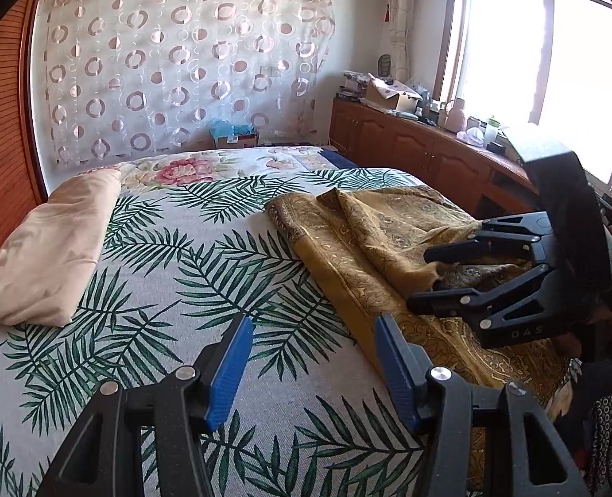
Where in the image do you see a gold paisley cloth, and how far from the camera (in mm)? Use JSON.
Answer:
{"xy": [364, 231], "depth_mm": 278}

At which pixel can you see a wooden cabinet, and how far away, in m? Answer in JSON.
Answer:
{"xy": [408, 142], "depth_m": 1.464}

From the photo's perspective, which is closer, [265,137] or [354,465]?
[354,465]

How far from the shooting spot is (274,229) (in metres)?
0.297

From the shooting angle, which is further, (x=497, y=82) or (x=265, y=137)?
(x=265, y=137)

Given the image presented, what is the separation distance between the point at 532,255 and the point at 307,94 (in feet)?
6.850

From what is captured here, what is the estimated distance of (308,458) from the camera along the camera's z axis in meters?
0.119

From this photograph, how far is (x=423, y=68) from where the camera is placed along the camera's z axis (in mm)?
1523

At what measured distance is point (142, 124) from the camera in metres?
1.491

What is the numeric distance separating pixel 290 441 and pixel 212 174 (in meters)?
1.094

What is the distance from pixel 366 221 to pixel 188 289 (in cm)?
19.2

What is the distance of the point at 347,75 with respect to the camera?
175.9 cm

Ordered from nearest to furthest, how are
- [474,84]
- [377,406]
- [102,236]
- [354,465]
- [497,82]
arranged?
[354,465]
[377,406]
[102,236]
[497,82]
[474,84]

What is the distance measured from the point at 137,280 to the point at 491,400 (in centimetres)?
25.7

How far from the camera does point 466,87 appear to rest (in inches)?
53.29

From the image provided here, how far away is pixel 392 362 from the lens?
0.291 feet

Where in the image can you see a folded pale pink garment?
(50,248)

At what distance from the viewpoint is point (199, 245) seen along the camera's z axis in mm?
260

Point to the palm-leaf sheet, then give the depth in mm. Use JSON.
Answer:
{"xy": [186, 266], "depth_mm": 233}

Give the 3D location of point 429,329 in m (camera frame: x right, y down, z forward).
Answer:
(0.086, 0.056, 0.171)

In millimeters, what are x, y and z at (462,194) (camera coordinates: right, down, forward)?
(800, -283, 1218)
